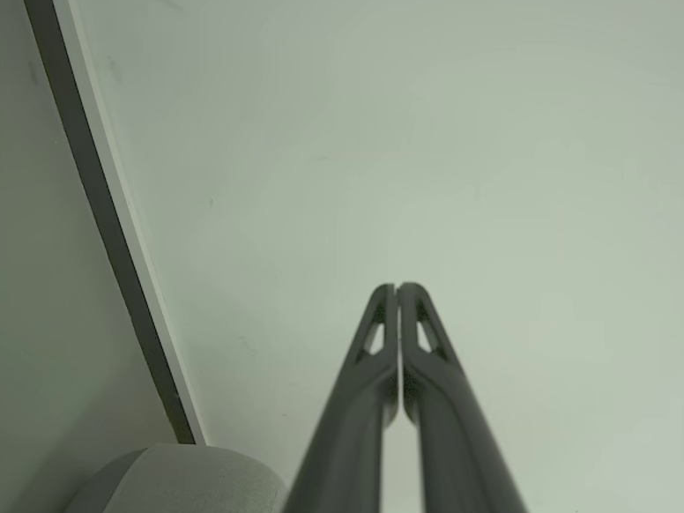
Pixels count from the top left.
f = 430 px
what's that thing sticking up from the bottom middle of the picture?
it's a dark gripper with two pointed fingers.
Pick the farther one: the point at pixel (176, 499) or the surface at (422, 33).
The point at pixel (176, 499), I'd say.
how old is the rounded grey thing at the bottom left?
i can't tell its age from a photo.
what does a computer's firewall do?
filters network traffic to block unwanted connections
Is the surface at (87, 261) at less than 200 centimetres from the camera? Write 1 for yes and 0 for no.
1
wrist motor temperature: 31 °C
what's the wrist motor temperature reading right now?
31 °C
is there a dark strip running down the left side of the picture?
yes, a dark strip slants down the left side.
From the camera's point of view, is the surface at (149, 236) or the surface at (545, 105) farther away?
The surface at (149, 236) is the farther one.
